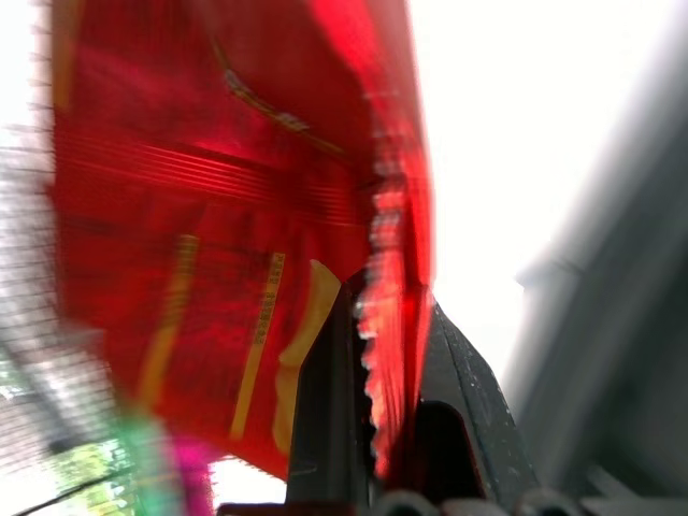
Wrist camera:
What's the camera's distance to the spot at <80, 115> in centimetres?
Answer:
11.5 cm
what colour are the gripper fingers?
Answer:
black
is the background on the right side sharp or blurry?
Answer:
blurry
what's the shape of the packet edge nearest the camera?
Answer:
It's a jagged, zigzag edge.
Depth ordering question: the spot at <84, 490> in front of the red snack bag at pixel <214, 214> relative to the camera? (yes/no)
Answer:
no
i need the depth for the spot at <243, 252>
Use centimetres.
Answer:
12.6 cm
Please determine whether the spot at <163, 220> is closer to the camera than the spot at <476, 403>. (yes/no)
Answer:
no
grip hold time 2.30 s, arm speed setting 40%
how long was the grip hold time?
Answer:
The grip hold time was 2.30 s.
